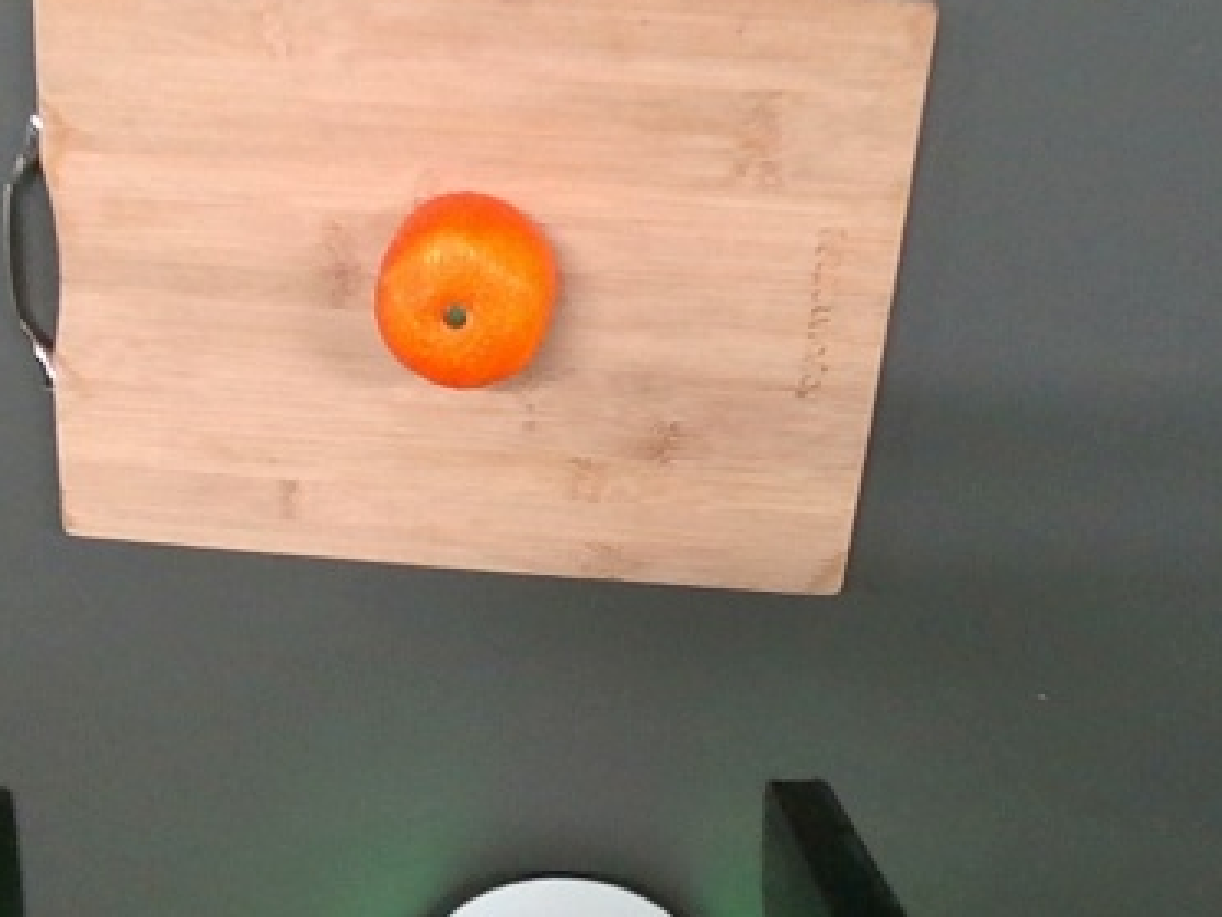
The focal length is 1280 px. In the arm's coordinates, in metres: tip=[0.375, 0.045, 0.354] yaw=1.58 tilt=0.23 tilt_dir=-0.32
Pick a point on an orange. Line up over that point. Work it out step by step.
Orange: at (471, 281)
Where the gripper would land: (506, 315)
Offset right in the picture ~ -0.012 m
Offset up in the picture ~ 0.012 m
Picture right, in the arm's axes = (cos(yaw), sin(yaw)) = (cos(1.58), sin(1.58)) = (-0.009, 1.000)
Picture up, in the arm's axes = (-sin(yaw), cos(yaw)) = (-1.000, -0.009)
Move = offset right * picture right + offset up * picture up = -0.012 * (-0.009, 1.000) + 0.012 * (-1.000, -0.009) = (-0.012, -0.012) m
Target = tip + move = (0.375, 0.045) + (-0.012, -0.012) = (0.363, 0.033) m
Length of the move = sqrt((-0.012)**2 + (-0.012)**2) = 0.017 m
Already lined up (within 0.02 m)? 0.017 < 0.02, so yes
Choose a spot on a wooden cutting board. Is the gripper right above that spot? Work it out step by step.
Wooden cutting board: at (704, 139)
Where the gripper would land: (506, 315)
Offset right in the picture ~ 0.071 m
Offset up in the picture ~ 0.052 m
Picture right, in the arm's axes = (cos(yaw), sin(yaw)) = (cos(1.58), sin(1.58)) = (-0.009, 1.000)
Picture up, in the arm's axes = (-sin(yaw), cos(yaw)) = (-1.000, -0.009)
Move = offset right * picture right + offset up * picture up = 0.071 * (-0.009, 1.000) + 0.052 * (-1.000, -0.009) = (-0.053, 0.071) m
Target = tip + move = (0.375, 0.045) + (-0.053, 0.071) = (0.322, 0.116) m
Length of the move = sqrt((-0.053)**2 + 0.071**2) = 0.089 m
Lined up (within 0.02 m)? 0.089 >= 0.02, so no
